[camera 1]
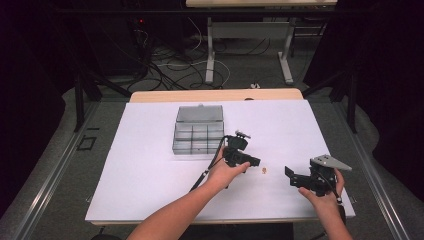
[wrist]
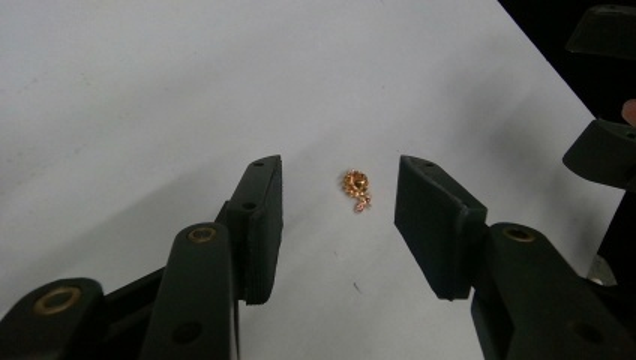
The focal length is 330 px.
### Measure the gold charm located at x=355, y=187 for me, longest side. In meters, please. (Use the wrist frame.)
0.022 m

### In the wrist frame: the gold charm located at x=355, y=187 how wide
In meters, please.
0.013 m

